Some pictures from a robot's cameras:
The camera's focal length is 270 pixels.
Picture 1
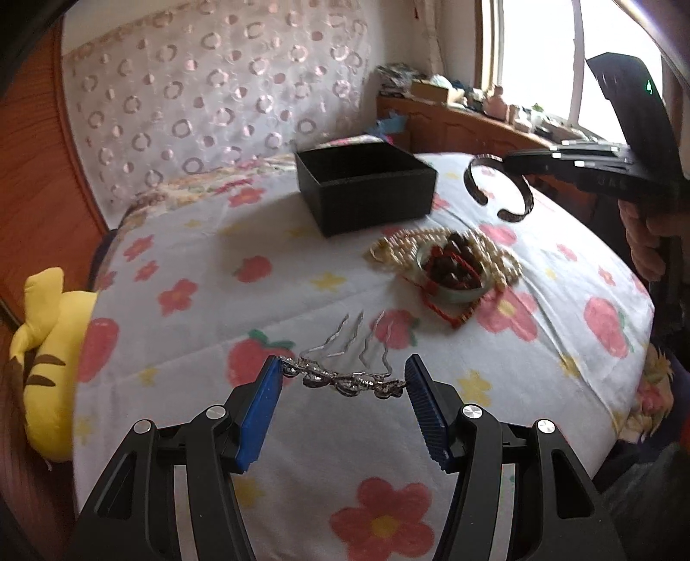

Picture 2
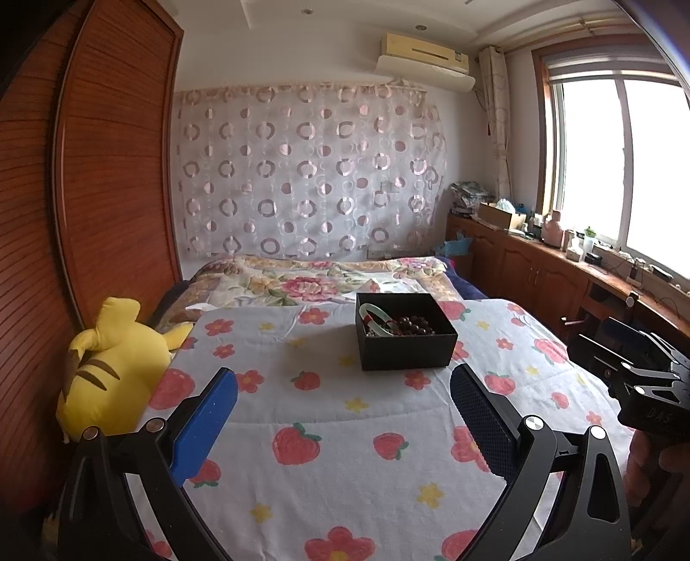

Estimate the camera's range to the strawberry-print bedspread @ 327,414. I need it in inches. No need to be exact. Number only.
11
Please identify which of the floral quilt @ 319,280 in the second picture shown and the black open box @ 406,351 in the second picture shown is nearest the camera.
black open box
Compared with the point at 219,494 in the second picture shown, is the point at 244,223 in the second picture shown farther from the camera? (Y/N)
Y
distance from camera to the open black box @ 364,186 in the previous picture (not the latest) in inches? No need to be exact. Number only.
9
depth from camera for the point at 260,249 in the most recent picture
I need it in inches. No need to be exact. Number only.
85
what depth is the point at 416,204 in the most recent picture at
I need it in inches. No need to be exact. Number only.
85
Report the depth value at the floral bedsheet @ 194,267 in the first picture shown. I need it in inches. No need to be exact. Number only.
9
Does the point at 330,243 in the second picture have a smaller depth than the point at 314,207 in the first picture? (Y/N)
N
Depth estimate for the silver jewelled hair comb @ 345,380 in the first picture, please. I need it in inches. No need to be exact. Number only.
4
